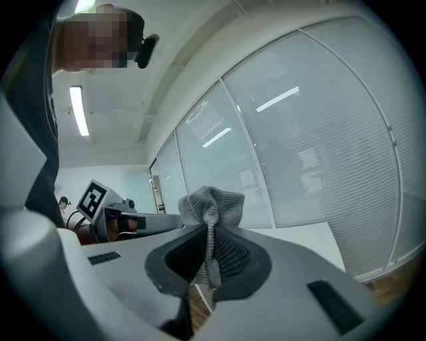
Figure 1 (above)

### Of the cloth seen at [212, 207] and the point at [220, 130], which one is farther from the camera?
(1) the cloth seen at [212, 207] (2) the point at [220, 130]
2

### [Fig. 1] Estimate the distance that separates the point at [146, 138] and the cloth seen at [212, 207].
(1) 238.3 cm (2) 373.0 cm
2

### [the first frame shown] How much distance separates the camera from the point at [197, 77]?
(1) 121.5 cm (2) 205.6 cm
1

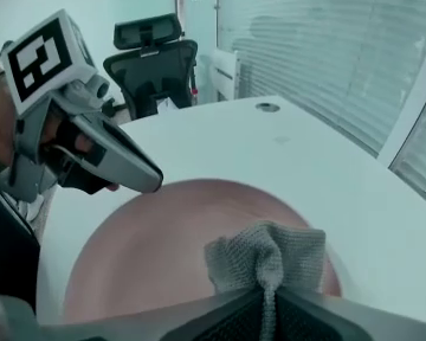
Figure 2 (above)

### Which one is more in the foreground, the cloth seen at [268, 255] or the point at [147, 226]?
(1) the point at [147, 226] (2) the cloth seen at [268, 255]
2

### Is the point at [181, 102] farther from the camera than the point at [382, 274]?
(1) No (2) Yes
2

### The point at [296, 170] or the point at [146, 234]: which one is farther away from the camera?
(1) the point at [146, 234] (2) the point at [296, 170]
2

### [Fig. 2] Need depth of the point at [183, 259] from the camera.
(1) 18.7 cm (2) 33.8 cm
1

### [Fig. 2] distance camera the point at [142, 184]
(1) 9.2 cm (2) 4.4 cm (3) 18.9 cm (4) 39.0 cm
3

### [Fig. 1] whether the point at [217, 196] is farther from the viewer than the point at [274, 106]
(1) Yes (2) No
2

